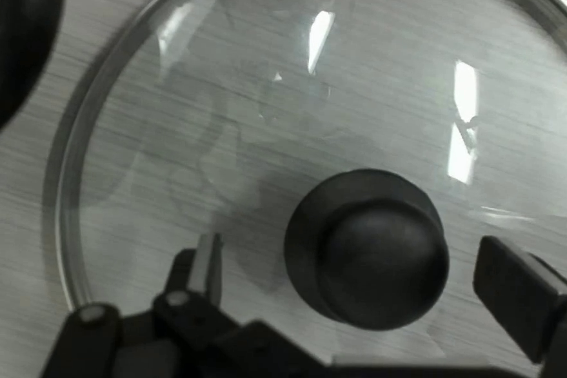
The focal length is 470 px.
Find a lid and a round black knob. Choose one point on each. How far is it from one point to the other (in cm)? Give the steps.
Lid: at (422, 76), depth ≈ 20.1 cm
Round black knob: at (364, 245), depth ≈ 14.9 cm
Offset across the image ≈ 7.6 cm
Depth offset = 20.1 − 14.9 = 5.2 cm
Total distance = √(offset across the image² + depth offset²) = √(7.6² + 5.2²) = 9.2 cm
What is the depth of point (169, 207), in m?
0.21
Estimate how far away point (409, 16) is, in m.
0.20
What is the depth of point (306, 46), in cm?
19.8
